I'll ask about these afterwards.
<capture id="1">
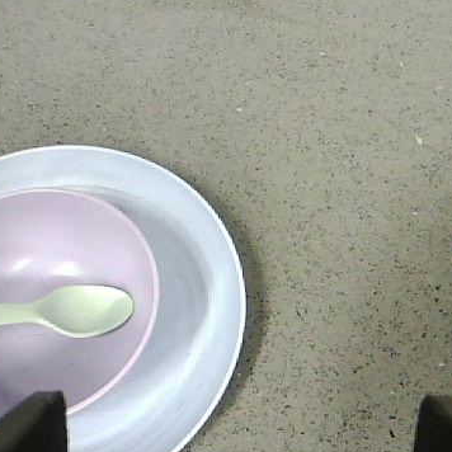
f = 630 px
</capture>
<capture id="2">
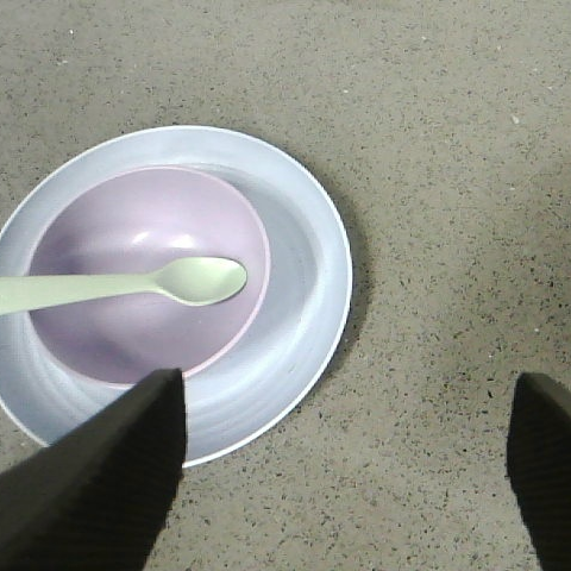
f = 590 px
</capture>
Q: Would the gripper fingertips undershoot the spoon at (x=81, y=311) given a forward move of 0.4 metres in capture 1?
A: No.
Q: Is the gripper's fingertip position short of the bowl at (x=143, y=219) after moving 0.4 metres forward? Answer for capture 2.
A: No.
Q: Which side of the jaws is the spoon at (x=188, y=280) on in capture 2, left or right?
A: Left.
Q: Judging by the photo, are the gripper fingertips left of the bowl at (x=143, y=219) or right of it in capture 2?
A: Right.
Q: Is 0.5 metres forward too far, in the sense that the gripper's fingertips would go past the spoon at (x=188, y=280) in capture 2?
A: Yes.
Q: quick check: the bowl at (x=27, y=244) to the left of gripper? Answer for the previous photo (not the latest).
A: Yes.
